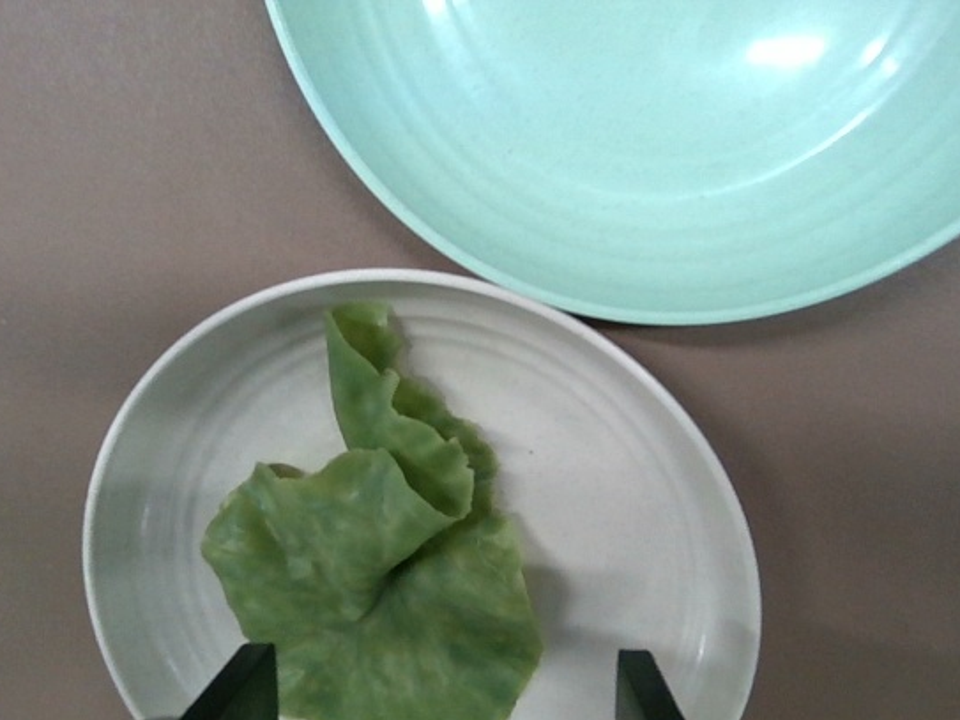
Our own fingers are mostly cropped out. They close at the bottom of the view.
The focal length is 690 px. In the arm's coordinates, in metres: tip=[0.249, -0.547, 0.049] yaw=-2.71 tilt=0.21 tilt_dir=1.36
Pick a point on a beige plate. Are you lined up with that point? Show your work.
Beige plate: at (662, 513)
Where the gripper would land: (471, 611)
Error right in the picture: about 0.054 m
Error up in the picture: about 0.029 m
Picture right, in the arm's axes = (cos(yaw), sin(yaw)) = (cos(-2.71), sin(-2.71)) = (-0.908, -0.418)
Picture up, in the arm's axes = (-sin(yaw), cos(yaw)) = (0.418, -0.908)
Move = error right * picture right + error up * picture up = 0.054 * (-0.908, -0.418) + 0.029 * (0.418, -0.908) = (-0.037, -0.049) m
Goal = tip + move = (0.249, -0.547) + (-0.037, -0.049) = (0.212, -0.596) m
Distance to move = sqrt((-0.037)^2 + (-0.049)^2) = 0.061 m
Lined up (within 0.02 m)? 0.061 >= 0.02, so no
